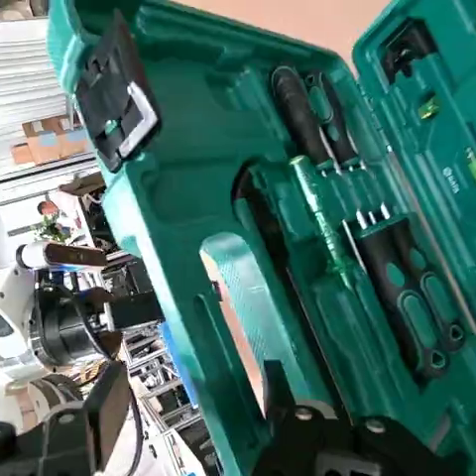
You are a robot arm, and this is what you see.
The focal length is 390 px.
Q: What's the distance between the gripper's fingertips and the dark latch? Report lengths in m.
A: 0.112 m
